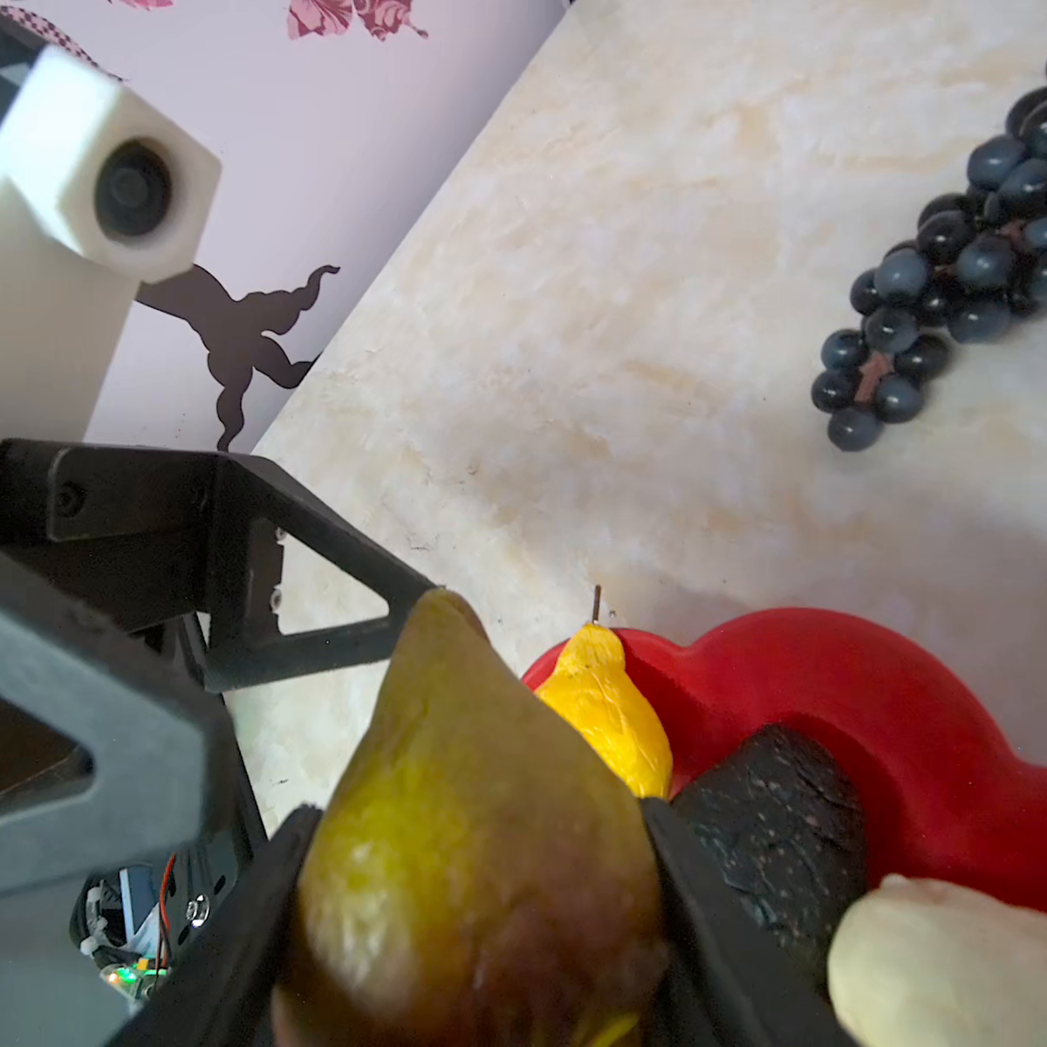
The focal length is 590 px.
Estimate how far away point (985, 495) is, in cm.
21.5
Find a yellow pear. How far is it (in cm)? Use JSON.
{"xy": [475, 913], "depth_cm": 6.0}
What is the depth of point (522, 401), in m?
0.39
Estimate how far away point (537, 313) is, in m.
0.42
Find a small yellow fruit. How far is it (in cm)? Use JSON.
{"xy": [591, 692], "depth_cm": 20.2}
